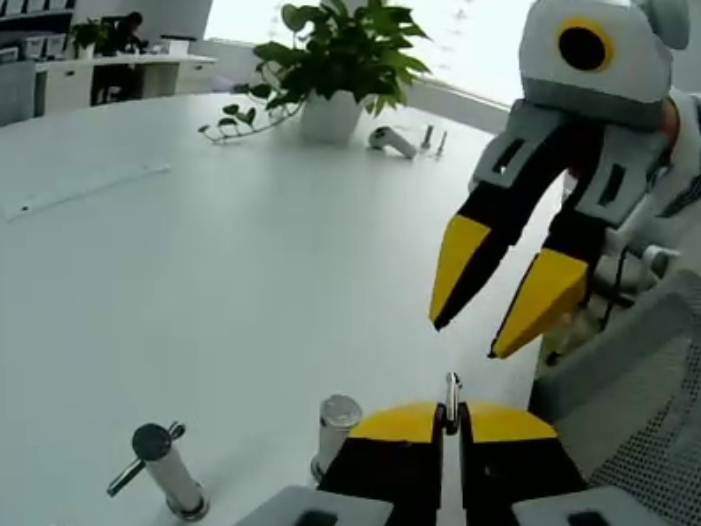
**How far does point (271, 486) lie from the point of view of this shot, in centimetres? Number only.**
18.5

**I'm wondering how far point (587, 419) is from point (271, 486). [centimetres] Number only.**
22.8

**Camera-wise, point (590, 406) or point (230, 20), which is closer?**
point (590, 406)

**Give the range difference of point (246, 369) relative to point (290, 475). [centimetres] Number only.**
6.5

